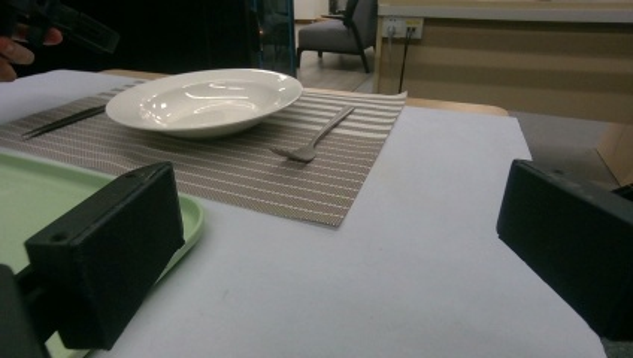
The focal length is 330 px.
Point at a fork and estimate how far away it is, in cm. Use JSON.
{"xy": [302, 154], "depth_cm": 31.1}
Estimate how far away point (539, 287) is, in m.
0.174
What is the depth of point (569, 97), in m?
1.309
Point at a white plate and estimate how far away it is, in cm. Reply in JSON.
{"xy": [205, 103], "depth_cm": 41.9}
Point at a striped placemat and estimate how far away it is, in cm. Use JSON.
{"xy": [229, 170], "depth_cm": 29.0}
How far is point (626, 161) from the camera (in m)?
1.510
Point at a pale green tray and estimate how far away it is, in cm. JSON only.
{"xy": [45, 187], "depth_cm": 26.4}
